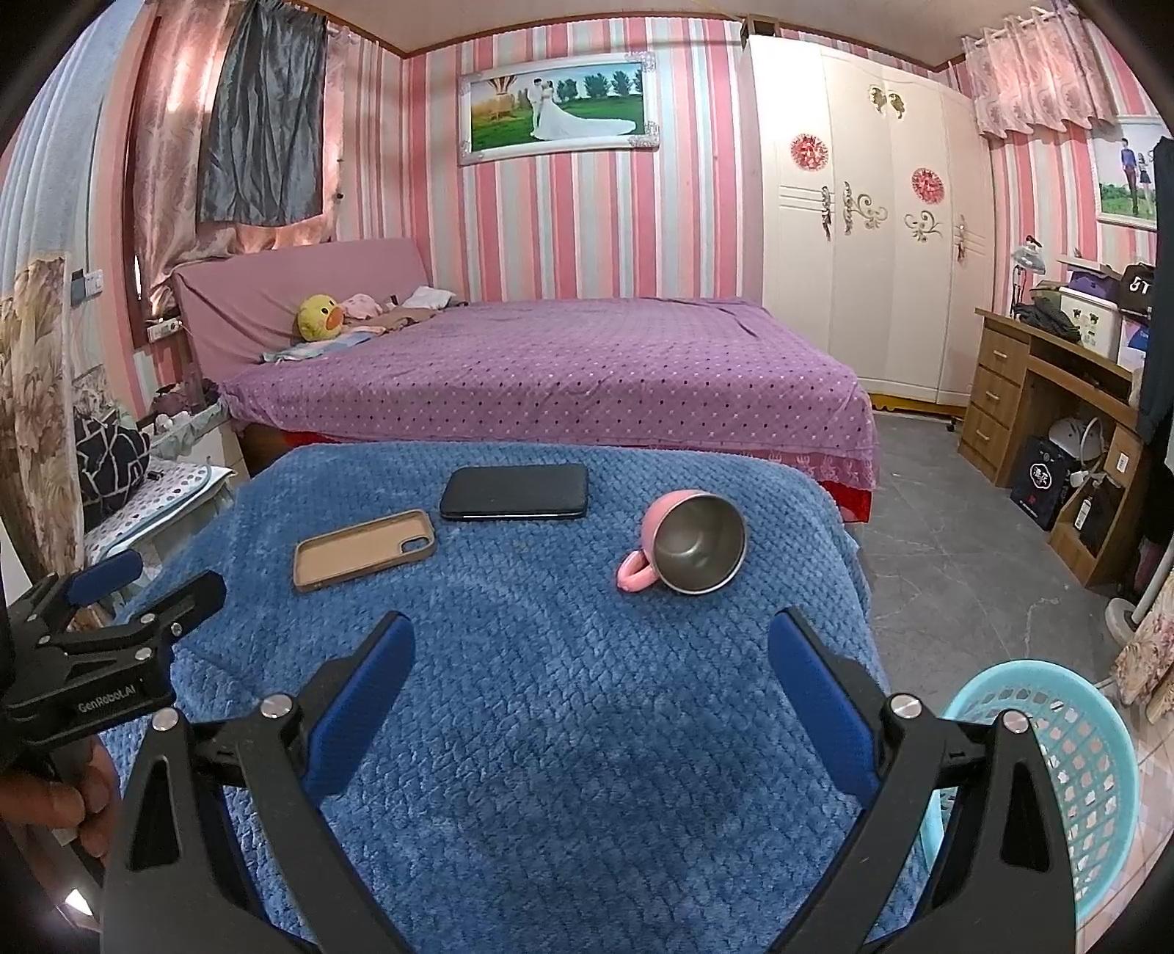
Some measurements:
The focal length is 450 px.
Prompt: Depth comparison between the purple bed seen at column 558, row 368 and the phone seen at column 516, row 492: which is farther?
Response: Probably the purple bed.

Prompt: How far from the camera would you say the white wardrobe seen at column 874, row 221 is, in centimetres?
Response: Close to 176.6 cm.

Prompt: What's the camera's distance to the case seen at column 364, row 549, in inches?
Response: It's 16.1 in away.

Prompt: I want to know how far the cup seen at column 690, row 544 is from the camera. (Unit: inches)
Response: Approximately 14.2 in.

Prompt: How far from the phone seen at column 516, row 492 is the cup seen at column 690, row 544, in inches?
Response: Straight line: 7.7 in.

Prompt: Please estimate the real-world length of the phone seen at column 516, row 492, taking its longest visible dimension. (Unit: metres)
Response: I make the phone seen at column 516, row 492 about 0.158 m.

